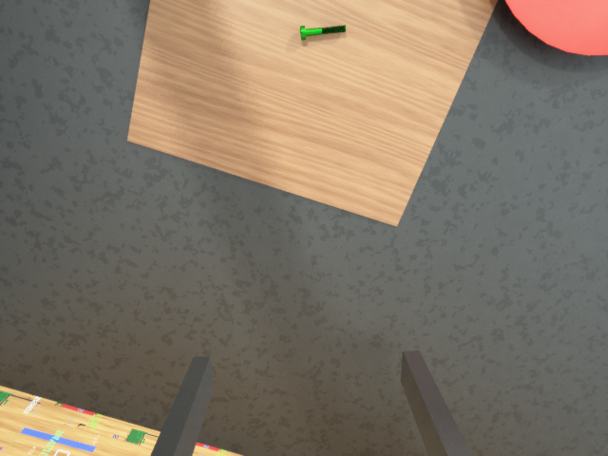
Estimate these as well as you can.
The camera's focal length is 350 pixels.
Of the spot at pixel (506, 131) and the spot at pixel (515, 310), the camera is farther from the spot at pixel (515, 310).
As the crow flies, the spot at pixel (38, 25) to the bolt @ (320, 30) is 252mm.
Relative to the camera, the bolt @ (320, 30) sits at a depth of 313mm.
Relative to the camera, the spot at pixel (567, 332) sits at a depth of 442mm.
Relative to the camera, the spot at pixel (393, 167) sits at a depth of 364mm.
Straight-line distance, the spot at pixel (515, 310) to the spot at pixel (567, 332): 80mm.
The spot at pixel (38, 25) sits 316mm from the camera.
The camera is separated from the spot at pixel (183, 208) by 376mm.
